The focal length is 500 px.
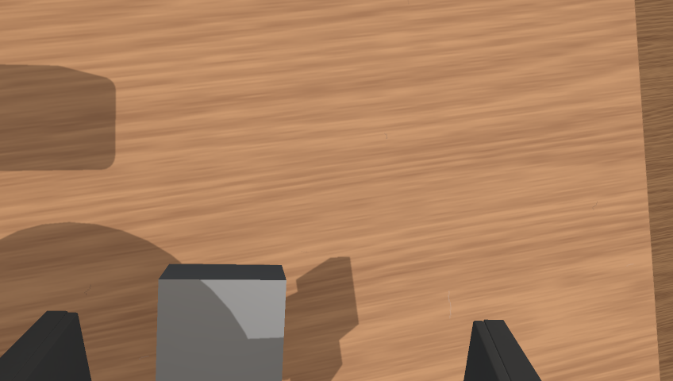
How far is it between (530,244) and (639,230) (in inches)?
1.69

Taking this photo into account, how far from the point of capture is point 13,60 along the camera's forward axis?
0.141m

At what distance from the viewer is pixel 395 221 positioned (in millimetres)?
164

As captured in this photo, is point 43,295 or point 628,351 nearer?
point 43,295

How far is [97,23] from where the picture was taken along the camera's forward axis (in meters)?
0.144

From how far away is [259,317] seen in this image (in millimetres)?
139

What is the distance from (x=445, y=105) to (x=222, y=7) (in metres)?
0.076

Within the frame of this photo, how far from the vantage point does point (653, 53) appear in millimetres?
1132

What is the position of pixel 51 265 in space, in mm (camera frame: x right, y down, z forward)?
(-84, 22, 147)

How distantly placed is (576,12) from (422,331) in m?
0.120

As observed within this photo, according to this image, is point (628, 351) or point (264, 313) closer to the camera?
point (264, 313)

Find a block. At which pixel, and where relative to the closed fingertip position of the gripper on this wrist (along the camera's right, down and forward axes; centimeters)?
[221, 322], offset (-1.9, 0.0, 2.8)

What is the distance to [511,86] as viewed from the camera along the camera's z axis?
168 mm

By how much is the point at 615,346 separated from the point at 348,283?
103 mm

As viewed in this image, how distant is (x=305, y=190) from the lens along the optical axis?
0.158 meters

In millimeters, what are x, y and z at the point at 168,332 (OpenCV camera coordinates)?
(-46, 39, 135)

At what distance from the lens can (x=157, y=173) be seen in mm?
150
